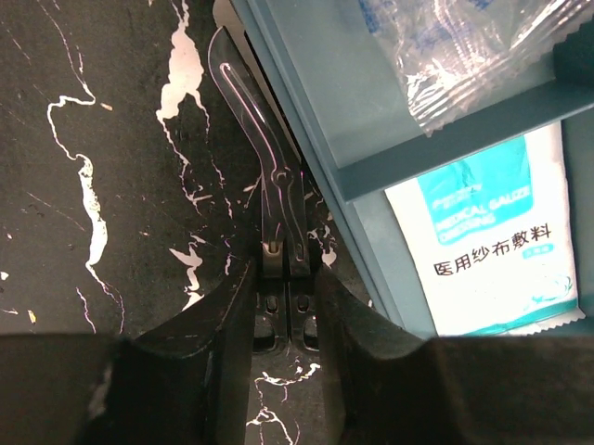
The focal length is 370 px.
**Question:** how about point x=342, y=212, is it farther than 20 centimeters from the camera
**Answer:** No.

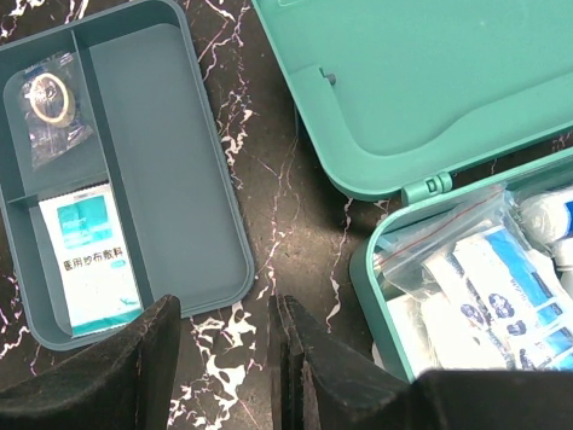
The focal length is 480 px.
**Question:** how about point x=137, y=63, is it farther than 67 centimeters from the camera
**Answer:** No.

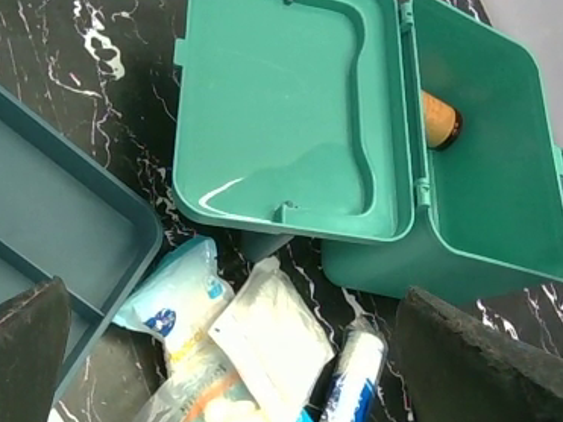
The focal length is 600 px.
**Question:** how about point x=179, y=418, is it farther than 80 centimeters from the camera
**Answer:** No.

